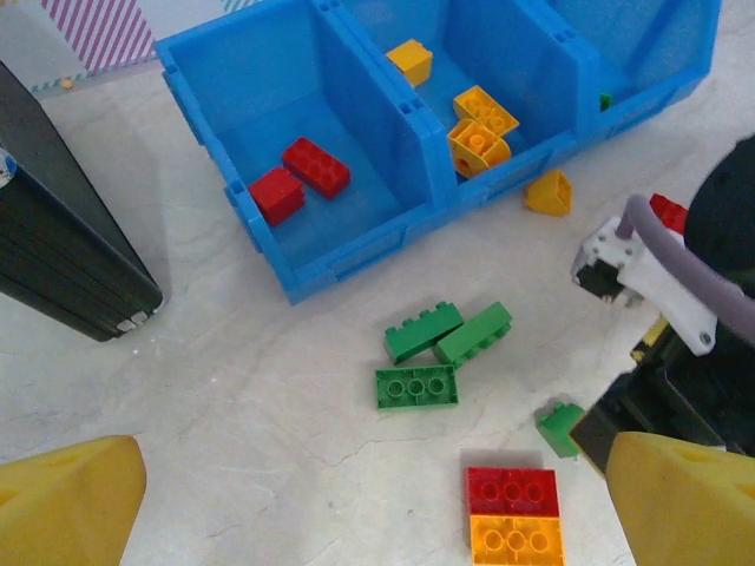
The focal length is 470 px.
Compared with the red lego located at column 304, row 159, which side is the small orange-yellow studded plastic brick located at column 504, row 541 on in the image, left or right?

right

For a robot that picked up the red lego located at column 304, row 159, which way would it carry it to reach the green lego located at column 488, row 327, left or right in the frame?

right

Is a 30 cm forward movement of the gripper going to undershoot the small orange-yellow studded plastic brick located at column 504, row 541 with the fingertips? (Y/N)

N

